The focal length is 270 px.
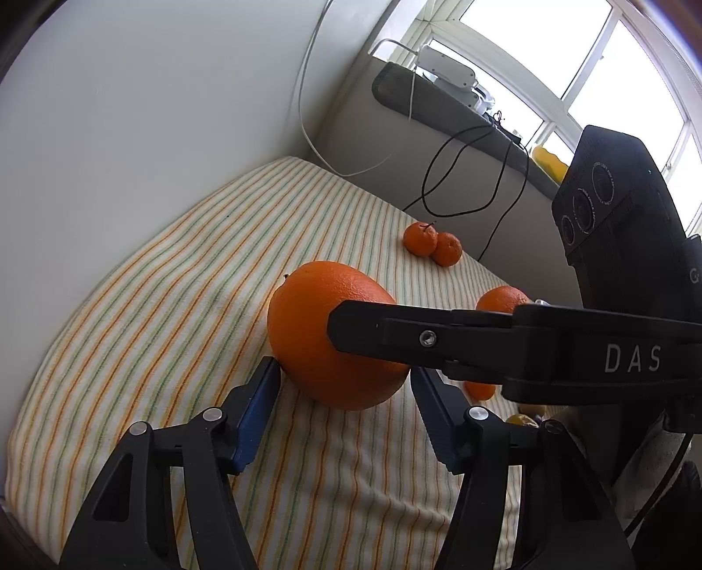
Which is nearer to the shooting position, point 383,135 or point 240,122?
point 240,122

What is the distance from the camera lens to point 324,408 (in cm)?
13.3

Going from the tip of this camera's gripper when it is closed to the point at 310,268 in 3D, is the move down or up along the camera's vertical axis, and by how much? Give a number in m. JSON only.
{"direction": "up", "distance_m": 0.045}

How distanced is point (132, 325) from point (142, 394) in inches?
1.56

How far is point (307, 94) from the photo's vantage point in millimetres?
270

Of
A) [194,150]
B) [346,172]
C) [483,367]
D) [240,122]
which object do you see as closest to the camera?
[483,367]

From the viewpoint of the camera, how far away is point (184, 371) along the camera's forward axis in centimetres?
11.0

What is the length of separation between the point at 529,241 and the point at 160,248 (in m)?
0.611

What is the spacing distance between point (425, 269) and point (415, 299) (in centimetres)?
6.0

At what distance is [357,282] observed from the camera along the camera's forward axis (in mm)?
112

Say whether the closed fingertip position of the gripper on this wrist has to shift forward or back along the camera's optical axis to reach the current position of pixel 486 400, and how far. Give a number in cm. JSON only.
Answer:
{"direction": "forward", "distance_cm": 5.7}

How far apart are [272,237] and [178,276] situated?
84 mm

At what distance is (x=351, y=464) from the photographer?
0.375 feet

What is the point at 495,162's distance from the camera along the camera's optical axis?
0.388 m

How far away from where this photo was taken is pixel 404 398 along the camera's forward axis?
15.7 cm

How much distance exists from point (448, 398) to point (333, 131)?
1.565 ft

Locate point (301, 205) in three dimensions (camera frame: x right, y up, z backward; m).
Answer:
(-0.044, 0.084, -0.254)

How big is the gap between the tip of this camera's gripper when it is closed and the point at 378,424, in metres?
0.045

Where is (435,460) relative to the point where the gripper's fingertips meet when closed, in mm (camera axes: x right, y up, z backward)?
(55, -68, -4)

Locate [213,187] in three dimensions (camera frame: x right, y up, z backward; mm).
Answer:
(-117, 92, -204)

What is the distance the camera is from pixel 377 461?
4.81 inches

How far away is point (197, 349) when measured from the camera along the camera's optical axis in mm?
121

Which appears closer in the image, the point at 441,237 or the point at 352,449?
the point at 352,449

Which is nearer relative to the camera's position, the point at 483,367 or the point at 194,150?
the point at 483,367

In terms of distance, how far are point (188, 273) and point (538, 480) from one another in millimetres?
193

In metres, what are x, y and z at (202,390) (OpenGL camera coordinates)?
(-0.068, -0.047, -0.108)

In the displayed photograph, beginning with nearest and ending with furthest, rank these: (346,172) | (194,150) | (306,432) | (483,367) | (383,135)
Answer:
(483,367), (306,432), (194,150), (383,135), (346,172)
